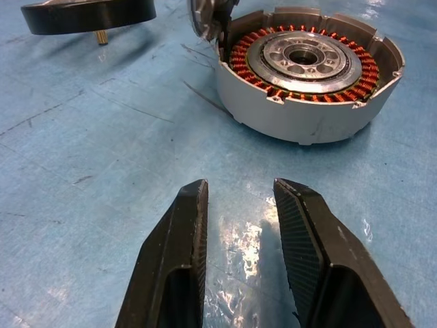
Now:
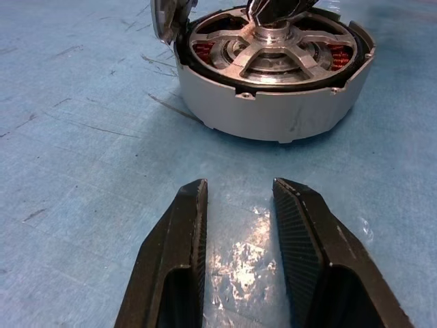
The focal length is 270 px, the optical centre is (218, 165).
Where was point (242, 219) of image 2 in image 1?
[258, 207]
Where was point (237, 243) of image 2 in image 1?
[252, 227]
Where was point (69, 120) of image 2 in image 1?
[113, 99]
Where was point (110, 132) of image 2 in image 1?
[149, 115]
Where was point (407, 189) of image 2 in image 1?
[411, 201]
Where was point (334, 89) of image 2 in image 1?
[357, 103]
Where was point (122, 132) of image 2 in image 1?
[159, 116]
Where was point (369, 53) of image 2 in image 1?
[397, 71]
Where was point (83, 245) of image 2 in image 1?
[122, 211]
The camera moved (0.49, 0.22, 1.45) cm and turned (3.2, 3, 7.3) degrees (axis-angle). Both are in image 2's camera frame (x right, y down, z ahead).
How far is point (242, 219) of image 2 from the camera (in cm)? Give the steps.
In image 1: (258, 207)
Lens distortion: small
Corrected for the turn = (258, 207) rotated by (-3.2, -3, -7.3) degrees = (250, 218)
Disparity in x = 250 − 242 = 8 px, too small to triangulate
Estimated depth ≈ 10.1 cm
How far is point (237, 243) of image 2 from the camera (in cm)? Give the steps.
In image 1: (252, 227)
Lens distortion: small
Corrected for the turn = (252, 227) rotated by (-3.2, -3, -7.3) degrees = (247, 239)
Disparity in x = 247 − 237 = 10 px
Pixels from centre = 247 − 218 = 29 px
Depth = (focal length × move right − pixels from centre × move ahead) ÷ disparity = (270 × 0.49 − 29 × 1.45) ÷ 10 = (132.3 − 42.05) ÷ 10 = 90.25 ÷ 10 = 9.0 cm
